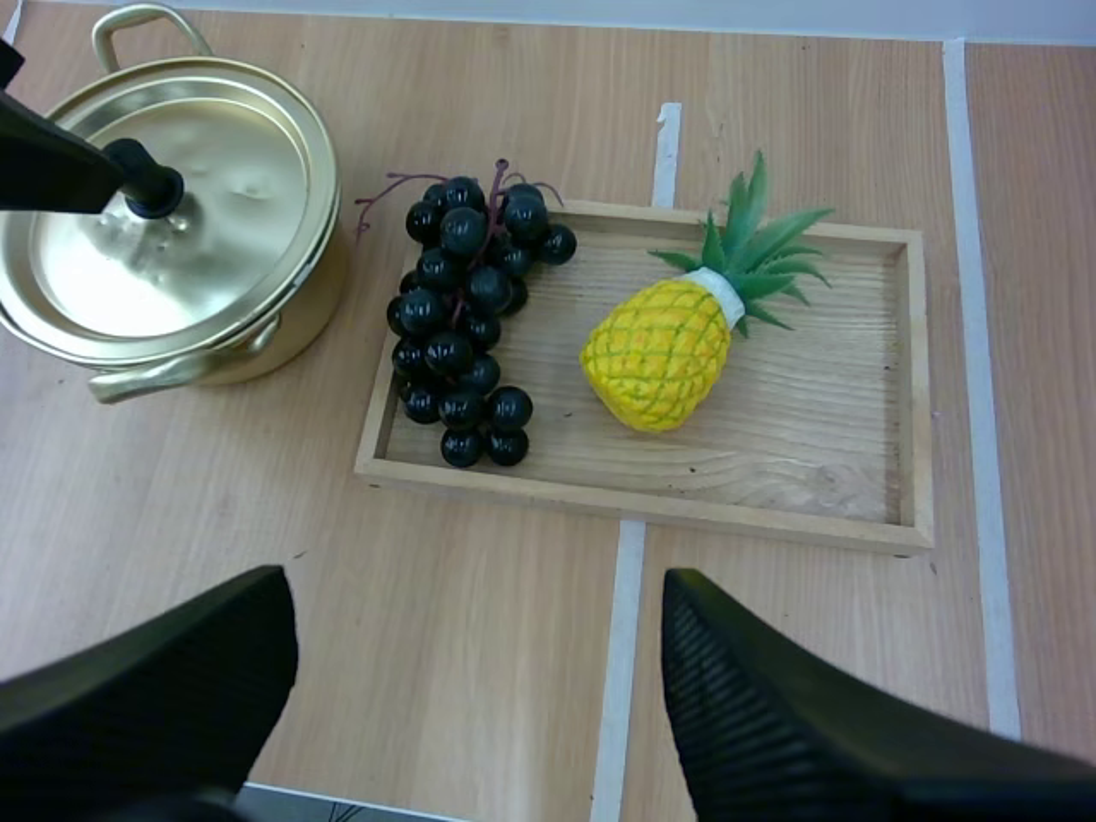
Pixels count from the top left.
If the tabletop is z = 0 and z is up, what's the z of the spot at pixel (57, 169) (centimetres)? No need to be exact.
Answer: The spot at pixel (57, 169) is 13cm above the tabletop.
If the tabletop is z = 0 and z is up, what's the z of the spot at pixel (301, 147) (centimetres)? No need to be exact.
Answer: Measured up from the tabletop, the spot at pixel (301, 147) is at 7cm.
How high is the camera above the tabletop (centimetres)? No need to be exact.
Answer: The lens's height over the tabletop is 32cm.
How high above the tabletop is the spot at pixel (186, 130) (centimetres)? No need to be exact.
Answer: Relative to the tabletop, the height of the spot at pixel (186, 130) is 7cm.
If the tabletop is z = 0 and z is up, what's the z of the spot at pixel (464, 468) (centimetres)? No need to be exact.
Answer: Measured up from the tabletop, the spot at pixel (464, 468) is at 2cm.
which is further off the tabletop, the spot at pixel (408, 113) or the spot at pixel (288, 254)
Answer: The one that's higher is the spot at pixel (288, 254).
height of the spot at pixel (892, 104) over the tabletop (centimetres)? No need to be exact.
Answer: The spot at pixel (892, 104) is 0cm above the tabletop.
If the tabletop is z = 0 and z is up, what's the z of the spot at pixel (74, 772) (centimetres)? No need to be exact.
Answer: The spot at pixel (74, 772) is 25cm above the tabletop.
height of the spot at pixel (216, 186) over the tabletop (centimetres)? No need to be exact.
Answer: Measured up from the tabletop, the spot at pixel (216, 186) is at 7cm.
